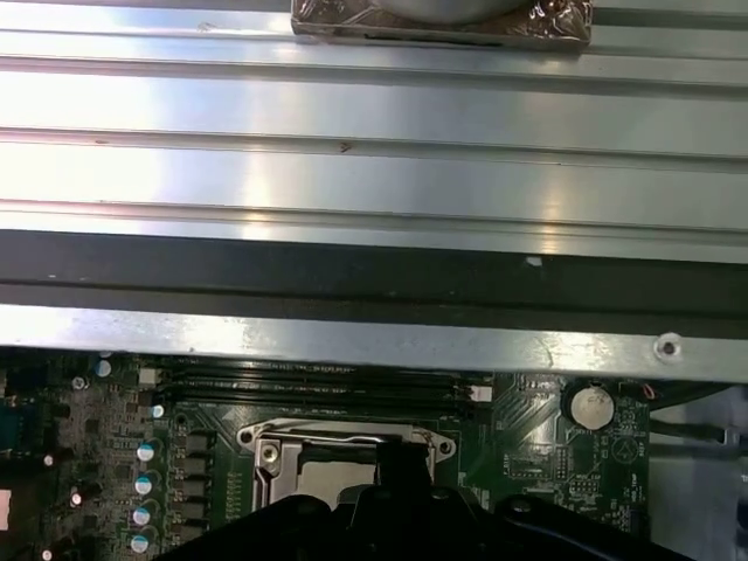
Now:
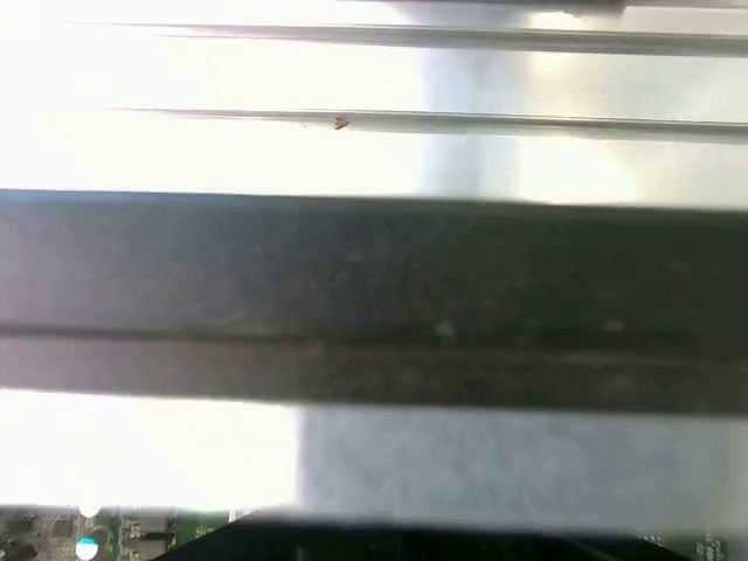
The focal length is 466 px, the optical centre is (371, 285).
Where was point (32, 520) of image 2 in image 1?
[97, 465]
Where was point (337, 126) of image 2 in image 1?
[342, 149]
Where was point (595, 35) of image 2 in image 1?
[558, 78]
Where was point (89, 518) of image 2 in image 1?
[142, 464]
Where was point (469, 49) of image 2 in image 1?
[453, 88]
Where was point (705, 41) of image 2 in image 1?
[649, 84]
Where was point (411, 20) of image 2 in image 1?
[406, 63]
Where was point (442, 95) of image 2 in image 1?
[430, 126]
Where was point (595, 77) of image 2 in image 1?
[558, 113]
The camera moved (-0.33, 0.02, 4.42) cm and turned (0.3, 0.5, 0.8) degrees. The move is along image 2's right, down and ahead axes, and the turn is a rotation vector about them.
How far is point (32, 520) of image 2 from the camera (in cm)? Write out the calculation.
Match in image 1: (97, 465)
Lens distortion: small
With the camera's turn undone = (97, 465) rotated by (-0.3, -0.5, -0.8) degrees = (94, 473)
Shift in x = 94 - 32 = 62 px
Pixels from centre = 94 - 371 = -277 px
Depth = (focal length · move right - pixels from centre · move ahead) / shift = (466 · (-0.33) - (-277) · 4.42) / 62 = (-153.78 - (-1224.34)) / 62 = 1070.56 / 62 = 17.3 cm
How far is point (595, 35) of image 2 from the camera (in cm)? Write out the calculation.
Match in image 1: (558, 78)
Lens distortion: small
With the camera's turn undone = (558, 78) rotated by (-0.3, -0.5, -0.8) degrees = (550, 79)
Shift in x = 550 - 595 = -45 px
Pixels from centre = 550 - 371 = 179 px
Depth = (focal length · move right - pixels from centre · move ahead) / shift = (466 · (-0.33) - 179 · 4.42) / (-45) = (-153.78 - 791.18) / (-45) = -944.96 / (-45) = 21.0 cm
